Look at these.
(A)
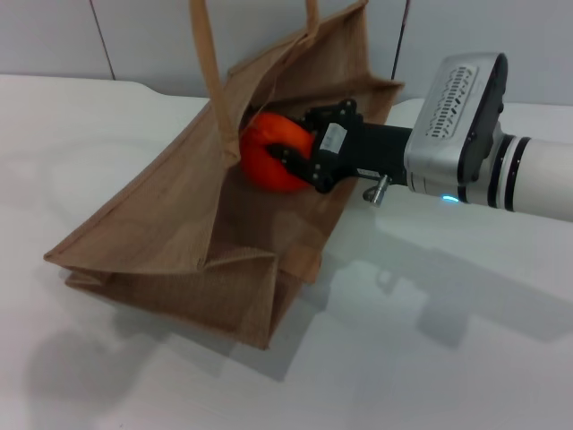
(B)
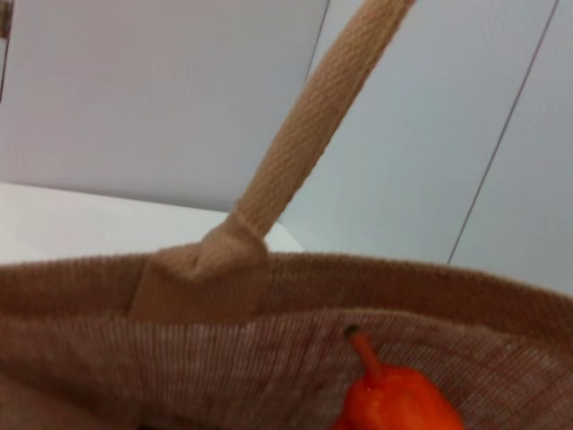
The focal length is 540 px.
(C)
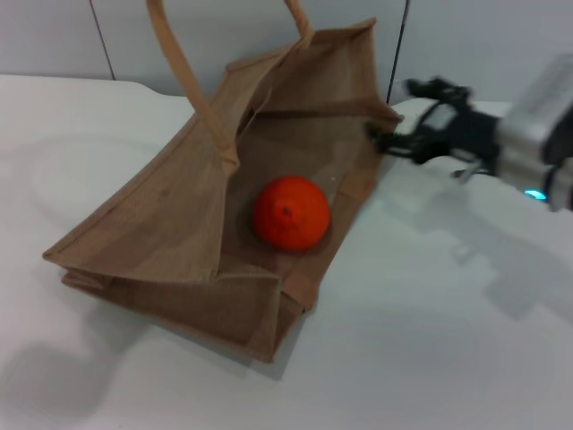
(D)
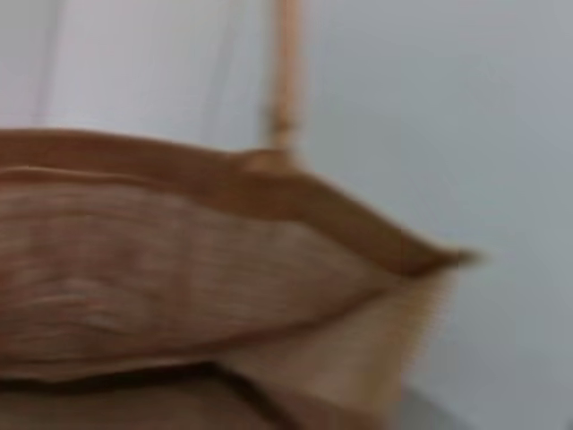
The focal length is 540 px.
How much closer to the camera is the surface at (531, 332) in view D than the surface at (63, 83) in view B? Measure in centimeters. 31 cm.
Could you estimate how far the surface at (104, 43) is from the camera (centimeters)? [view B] Approximately 62 cm.
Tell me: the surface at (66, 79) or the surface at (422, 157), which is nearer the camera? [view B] The surface at (422, 157).
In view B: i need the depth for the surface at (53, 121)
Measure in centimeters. Approximately 64 cm.
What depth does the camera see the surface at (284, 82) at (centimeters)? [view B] Approximately 73 cm.
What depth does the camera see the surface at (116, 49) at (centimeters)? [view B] Approximately 63 cm.
